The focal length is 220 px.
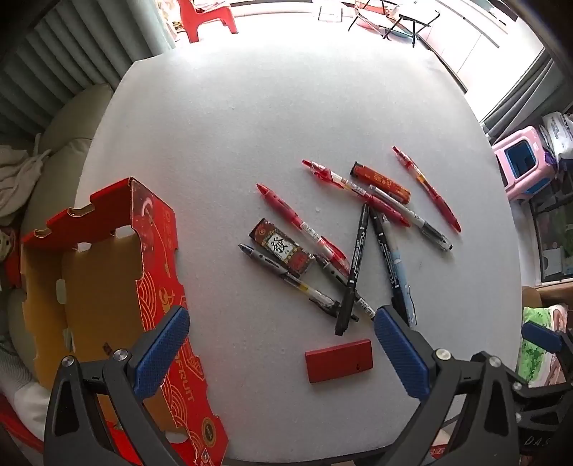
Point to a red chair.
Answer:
(207, 18)

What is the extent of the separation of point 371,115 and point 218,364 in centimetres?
31.5

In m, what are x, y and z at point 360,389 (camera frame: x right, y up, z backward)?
(0.073, -0.138, -0.164)

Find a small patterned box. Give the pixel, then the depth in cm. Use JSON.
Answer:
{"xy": [281, 251], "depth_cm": 18.7}

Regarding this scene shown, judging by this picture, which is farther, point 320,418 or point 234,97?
point 234,97

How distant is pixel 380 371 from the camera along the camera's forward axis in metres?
0.167

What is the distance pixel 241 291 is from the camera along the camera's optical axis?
0.185m

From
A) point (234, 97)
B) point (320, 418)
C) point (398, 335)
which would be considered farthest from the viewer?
point (234, 97)

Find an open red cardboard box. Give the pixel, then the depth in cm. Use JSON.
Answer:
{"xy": [107, 293], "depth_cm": 18.1}

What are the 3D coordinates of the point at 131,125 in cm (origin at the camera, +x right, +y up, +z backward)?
(-21.5, 16.7, -22.7)

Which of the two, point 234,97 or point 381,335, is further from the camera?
point 234,97

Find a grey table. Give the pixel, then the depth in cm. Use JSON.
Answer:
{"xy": [250, 143], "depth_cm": 21.2}

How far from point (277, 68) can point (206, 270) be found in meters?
0.280

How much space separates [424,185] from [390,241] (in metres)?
0.084

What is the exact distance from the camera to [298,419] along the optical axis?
15.9 cm

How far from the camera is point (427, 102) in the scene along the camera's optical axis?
0.740 ft

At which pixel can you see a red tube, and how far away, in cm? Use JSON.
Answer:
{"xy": [381, 181], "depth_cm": 19.7}

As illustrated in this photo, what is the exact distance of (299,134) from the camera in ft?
0.698

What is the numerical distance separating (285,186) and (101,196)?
0.164m

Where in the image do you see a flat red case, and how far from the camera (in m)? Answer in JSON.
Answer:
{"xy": [338, 360], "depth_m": 0.166}

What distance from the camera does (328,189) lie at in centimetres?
20.1

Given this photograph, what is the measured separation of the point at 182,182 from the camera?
206 millimetres

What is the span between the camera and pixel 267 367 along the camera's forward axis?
0.172 metres
